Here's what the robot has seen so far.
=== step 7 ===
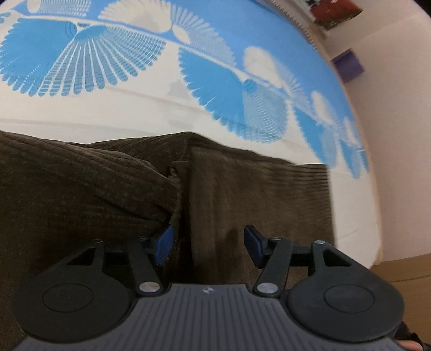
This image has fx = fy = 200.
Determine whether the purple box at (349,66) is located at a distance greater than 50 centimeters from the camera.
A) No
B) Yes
B
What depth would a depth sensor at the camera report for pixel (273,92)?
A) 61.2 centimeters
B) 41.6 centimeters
B
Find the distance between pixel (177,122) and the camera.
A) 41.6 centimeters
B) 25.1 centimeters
B
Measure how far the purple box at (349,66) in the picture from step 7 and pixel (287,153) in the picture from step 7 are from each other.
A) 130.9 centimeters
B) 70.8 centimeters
A
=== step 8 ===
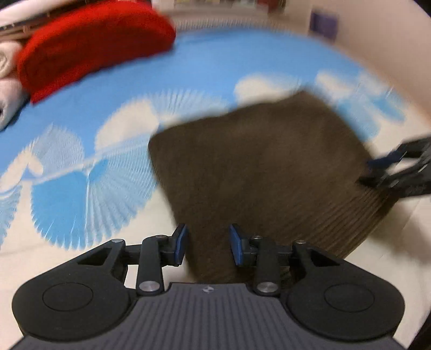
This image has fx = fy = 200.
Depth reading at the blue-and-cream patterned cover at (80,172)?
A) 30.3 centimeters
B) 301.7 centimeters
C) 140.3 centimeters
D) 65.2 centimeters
A
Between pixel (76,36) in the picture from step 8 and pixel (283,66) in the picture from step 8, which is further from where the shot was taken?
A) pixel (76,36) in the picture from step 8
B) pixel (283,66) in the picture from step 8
B
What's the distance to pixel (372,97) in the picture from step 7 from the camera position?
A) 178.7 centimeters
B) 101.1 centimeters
B
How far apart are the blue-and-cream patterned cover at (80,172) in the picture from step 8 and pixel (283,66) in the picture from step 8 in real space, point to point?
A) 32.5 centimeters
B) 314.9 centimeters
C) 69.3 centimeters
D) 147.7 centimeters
C
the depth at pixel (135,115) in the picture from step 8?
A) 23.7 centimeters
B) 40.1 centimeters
B
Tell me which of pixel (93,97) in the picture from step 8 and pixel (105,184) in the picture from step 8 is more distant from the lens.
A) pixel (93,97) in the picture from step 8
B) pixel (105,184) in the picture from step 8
A
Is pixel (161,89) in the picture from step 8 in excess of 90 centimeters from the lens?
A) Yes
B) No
B
